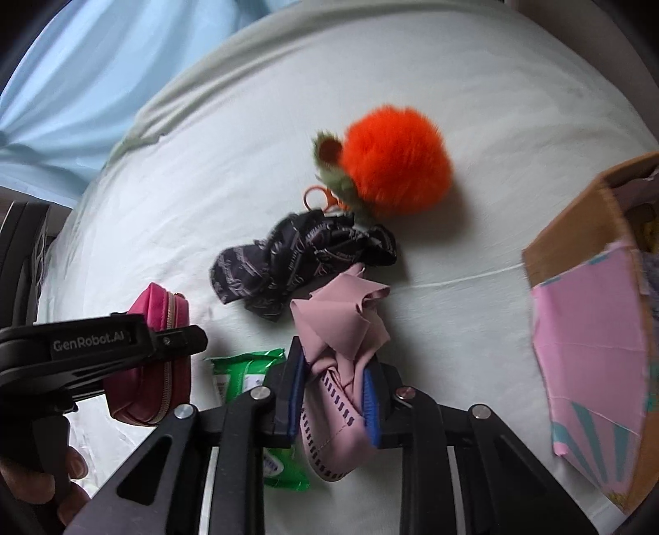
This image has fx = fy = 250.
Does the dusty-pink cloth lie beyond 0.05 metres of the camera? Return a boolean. true
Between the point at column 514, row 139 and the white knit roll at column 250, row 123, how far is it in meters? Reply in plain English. There isn't a white knit roll in this view.
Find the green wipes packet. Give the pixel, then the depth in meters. column 243, row 366, 0.140 metres
